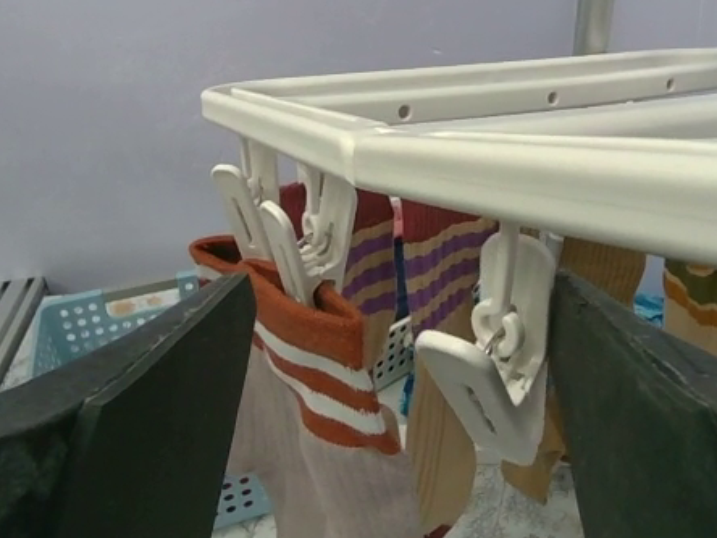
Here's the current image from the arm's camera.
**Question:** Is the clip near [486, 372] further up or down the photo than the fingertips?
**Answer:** Down

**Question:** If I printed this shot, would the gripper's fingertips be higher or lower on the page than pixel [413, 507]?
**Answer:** Higher

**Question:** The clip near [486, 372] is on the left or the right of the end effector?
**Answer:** Right

